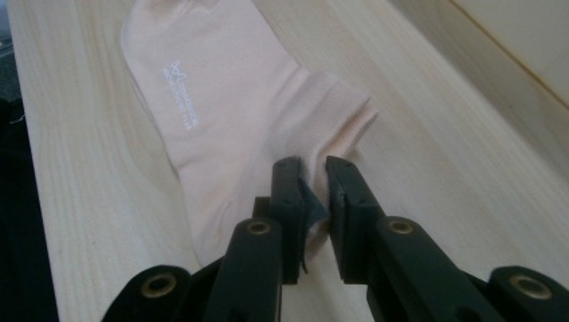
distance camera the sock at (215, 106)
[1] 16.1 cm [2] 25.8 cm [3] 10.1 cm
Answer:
[1]
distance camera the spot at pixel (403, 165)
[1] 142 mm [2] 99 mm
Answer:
[1]
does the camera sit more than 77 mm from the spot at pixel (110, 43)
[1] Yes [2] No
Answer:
[1]
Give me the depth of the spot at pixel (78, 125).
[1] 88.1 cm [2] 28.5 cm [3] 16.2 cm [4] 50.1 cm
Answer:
[3]
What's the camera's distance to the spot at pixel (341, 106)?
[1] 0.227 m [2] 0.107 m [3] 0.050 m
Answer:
[2]
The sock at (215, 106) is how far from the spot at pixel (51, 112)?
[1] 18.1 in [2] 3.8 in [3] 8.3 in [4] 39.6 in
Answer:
[2]
